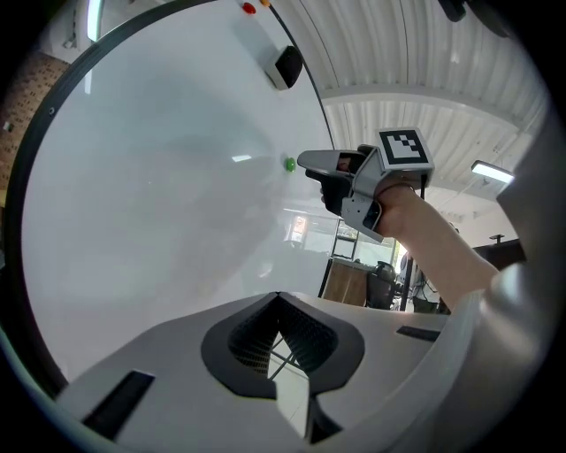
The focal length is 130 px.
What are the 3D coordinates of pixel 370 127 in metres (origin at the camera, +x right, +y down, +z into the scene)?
(1.248, -1.349, 1.431)

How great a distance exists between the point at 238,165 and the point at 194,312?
0.20 m

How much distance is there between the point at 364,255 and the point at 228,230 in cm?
569.2

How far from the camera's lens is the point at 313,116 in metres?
0.33

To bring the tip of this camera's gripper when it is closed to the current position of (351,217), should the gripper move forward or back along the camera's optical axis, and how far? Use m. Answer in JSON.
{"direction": "forward", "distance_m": 0.054}

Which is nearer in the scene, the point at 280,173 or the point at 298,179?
the point at 280,173

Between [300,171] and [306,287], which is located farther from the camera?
[306,287]

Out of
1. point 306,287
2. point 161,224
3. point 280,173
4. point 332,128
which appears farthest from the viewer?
point 332,128

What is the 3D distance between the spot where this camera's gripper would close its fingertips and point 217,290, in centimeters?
11.7

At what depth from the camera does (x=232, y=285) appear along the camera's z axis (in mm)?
187

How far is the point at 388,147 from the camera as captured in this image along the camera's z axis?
0.401ft

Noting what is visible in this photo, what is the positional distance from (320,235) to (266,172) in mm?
461

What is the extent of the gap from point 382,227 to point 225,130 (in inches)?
8.94

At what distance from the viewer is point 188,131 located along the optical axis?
0.327 ft

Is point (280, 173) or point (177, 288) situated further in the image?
point (280, 173)

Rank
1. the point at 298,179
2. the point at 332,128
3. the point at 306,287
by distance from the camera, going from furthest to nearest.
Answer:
the point at 332,128 > the point at 306,287 > the point at 298,179

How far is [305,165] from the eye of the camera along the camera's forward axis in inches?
7.82

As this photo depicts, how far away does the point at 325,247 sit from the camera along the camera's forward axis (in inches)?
30.30

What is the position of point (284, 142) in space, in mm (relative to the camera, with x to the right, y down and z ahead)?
(6, -158, 237)

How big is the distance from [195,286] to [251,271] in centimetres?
10.0

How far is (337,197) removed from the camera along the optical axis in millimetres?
212

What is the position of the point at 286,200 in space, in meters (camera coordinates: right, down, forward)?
(0.012, -0.050, 0.283)

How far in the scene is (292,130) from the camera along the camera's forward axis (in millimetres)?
252

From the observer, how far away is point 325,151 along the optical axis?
0.579 ft

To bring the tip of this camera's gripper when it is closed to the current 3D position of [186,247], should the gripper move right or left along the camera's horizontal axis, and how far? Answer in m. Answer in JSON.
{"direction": "left", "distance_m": 0.108}

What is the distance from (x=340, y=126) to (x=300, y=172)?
2012 mm

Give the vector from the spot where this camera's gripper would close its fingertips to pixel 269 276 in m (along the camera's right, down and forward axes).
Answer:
(-0.033, 0.060, 0.165)
